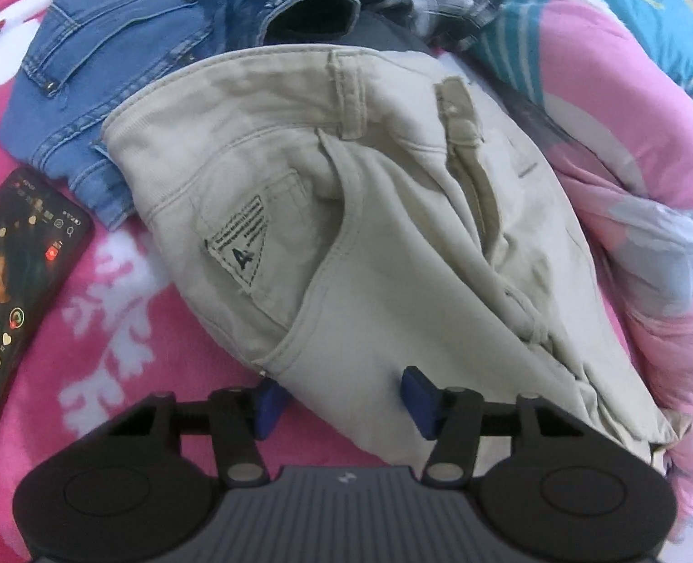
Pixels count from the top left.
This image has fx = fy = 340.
The camera sees the point at [160, 89] at a depth of 9.5 cm.
Of the point at [383, 472] and the point at [551, 104], the one sitting further away is the point at [551, 104].
The estimated depth of the point at [155, 483] from the camera is 4.9 cm.
Looking through the camera, the point at [426, 263] is about 12.8 cm away.
The point at [291, 107] sits 11.9 cm from the camera.
The vector from the point at [426, 263] to the point at [374, 208] has a length of 2.9 cm.
